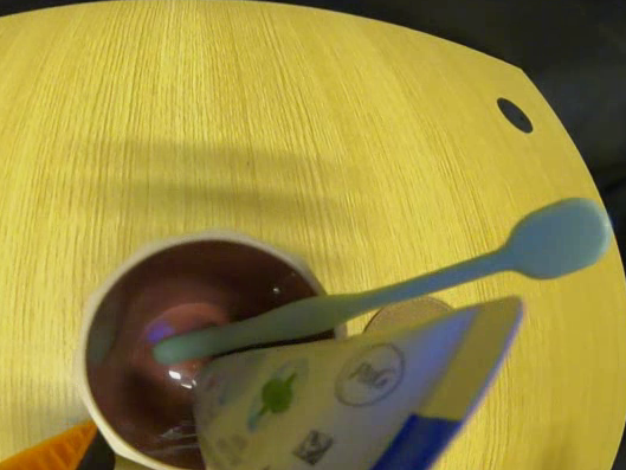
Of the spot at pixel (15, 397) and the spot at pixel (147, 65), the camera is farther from the spot at pixel (147, 65).
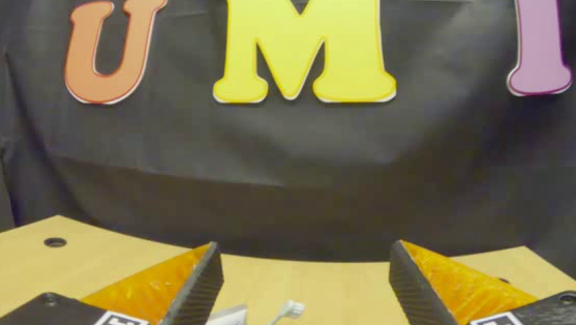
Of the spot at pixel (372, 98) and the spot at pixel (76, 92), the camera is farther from the spot at pixel (76, 92).
